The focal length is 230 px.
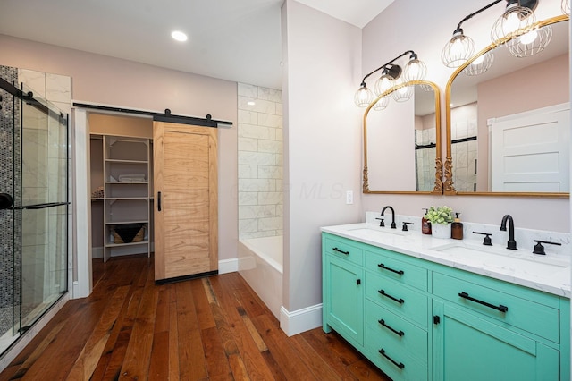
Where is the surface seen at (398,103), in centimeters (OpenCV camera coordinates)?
(94, -73, 189)

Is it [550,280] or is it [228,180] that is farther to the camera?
[228,180]

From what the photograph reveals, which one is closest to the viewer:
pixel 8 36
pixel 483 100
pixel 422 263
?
pixel 422 263

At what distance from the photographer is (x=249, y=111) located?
11.1 feet

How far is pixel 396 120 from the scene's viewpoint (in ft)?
6.27

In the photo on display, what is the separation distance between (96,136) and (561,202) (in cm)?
516

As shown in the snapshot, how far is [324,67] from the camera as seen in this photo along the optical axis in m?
1.99

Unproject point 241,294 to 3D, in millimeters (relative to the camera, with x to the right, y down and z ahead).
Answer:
(-491, 1157, 2518)

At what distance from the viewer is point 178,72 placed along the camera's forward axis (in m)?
2.97

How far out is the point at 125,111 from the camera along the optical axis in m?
2.67

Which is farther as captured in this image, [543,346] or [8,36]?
[8,36]

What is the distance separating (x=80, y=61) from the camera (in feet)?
8.22

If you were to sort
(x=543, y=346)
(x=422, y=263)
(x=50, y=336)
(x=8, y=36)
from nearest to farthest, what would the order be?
1. (x=543, y=346)
2. (x=422, y=263)
3. (x=50, y=336)
4. (x=8, y=36)

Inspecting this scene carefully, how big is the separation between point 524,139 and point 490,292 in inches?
35.2

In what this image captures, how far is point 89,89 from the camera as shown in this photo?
8.33 feet

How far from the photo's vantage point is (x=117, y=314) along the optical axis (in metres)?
2.11

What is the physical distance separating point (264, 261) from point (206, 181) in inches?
55.4

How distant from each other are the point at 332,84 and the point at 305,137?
1.94 feet

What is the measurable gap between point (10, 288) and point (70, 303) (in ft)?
1.71

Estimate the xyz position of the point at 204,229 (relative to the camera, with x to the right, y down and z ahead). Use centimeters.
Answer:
(-110, 52, 304)

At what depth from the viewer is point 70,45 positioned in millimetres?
2414

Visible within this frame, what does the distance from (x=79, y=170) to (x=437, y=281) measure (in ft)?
10.9
